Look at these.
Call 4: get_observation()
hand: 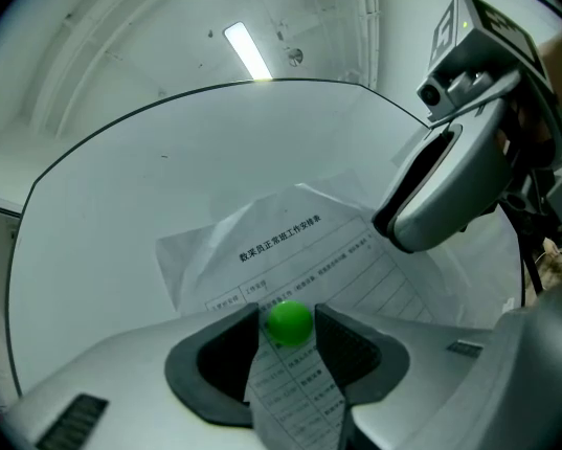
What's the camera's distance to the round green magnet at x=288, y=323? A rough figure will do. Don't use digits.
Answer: Four inches
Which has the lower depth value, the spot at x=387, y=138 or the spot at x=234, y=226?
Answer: The spot at x=234, y=226
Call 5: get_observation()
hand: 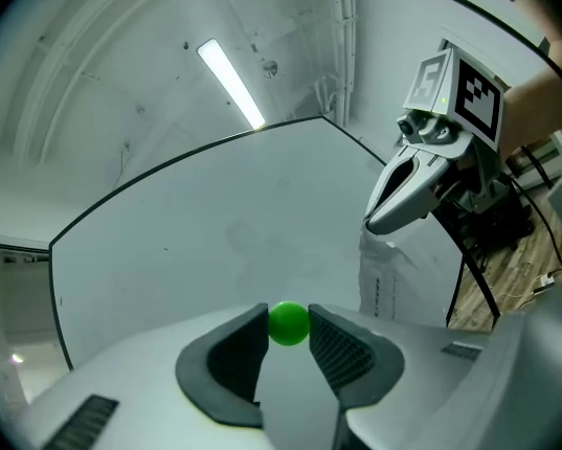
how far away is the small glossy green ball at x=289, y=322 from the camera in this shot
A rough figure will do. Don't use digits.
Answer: Four inches
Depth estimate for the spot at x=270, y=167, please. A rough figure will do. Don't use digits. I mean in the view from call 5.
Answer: Seventeen inches
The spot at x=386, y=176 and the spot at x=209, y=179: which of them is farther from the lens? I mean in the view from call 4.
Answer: The spot at x=386, y=176
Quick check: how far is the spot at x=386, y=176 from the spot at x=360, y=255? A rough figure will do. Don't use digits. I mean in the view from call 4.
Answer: Five inches
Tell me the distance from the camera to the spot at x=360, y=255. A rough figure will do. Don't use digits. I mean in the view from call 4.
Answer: Five inches
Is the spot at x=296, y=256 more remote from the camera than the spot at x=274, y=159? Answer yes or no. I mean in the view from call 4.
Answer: No
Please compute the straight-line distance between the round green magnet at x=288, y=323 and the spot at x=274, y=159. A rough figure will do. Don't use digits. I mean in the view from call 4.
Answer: Six inches
